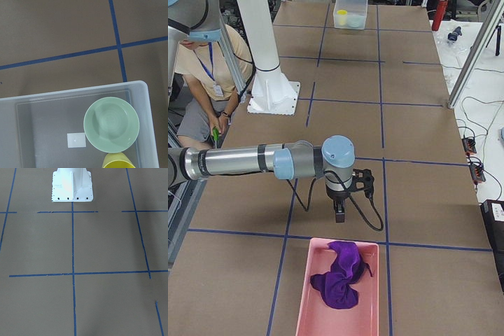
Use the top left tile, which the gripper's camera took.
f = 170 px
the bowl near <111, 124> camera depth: 40.1 centimeters
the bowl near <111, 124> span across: 12.2 centimeters
